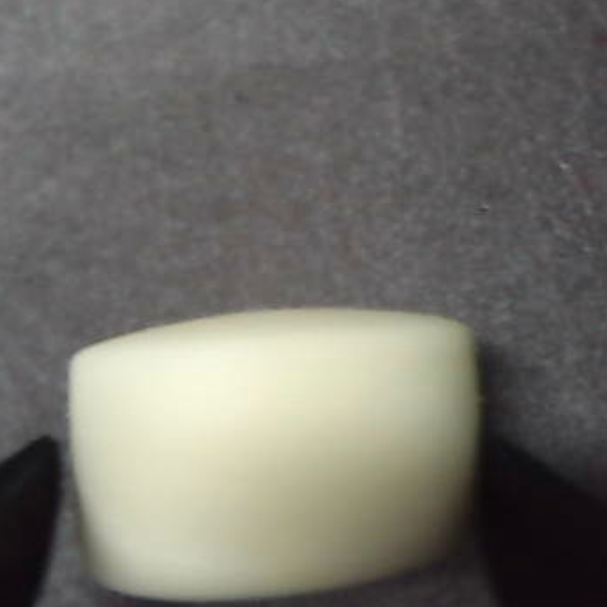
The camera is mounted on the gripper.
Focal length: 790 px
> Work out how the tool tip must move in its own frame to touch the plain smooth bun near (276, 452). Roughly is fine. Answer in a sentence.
Go 0 cm to the right, 2 cm up and 2 cm back.
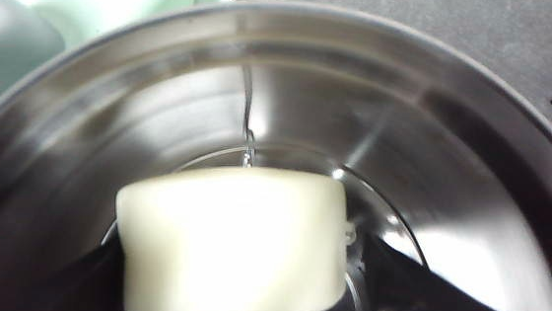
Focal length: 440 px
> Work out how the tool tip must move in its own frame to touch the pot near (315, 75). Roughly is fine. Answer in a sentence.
Go 2 cm to the right, 5 cm up and 0 cm back.
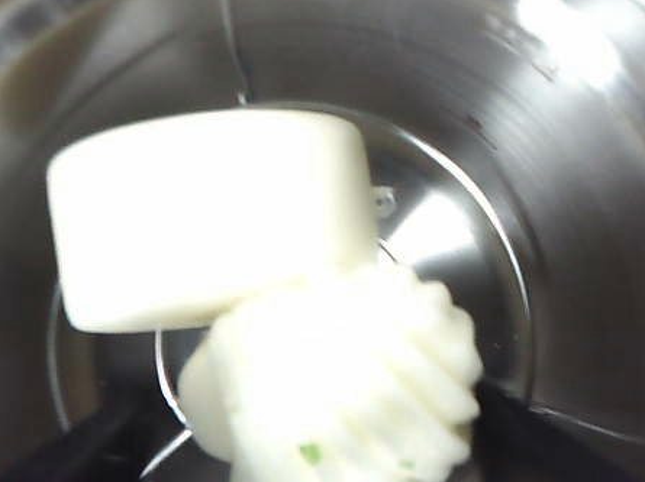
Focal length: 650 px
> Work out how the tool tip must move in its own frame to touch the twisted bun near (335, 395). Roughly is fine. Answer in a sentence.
Go 0 cm to the right, 2 cm up and 2 cm back.
